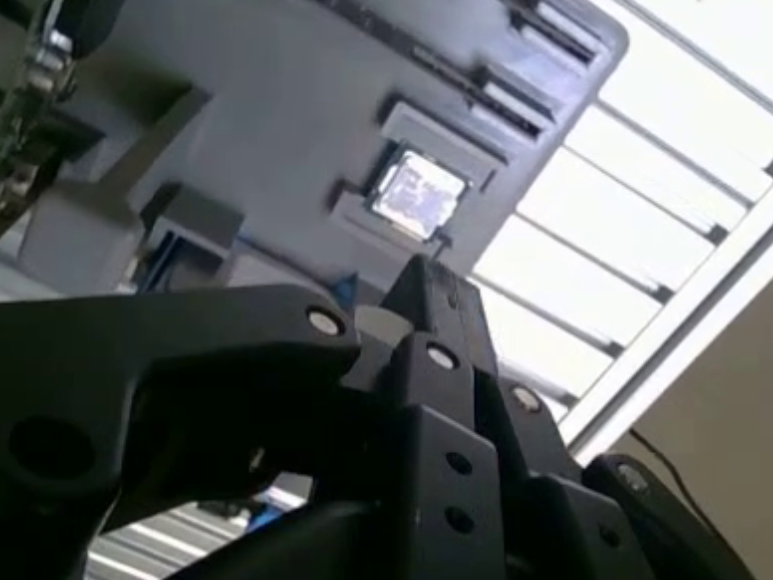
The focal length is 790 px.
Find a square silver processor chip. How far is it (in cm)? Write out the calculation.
Position in the image: (419, 194)
Edges: (385, 175), (451, 216)
Size in the image = sqrt((451 - 385)^2 + (216 - 175)^2) = 78 px
True size: about 3.5 cm
Distance = focal length * true size / size in the image = 790 * 3.5 / 78 = 35.4 cm
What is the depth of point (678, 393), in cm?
142.7
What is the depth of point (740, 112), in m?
0.353
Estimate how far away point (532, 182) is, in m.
0.365
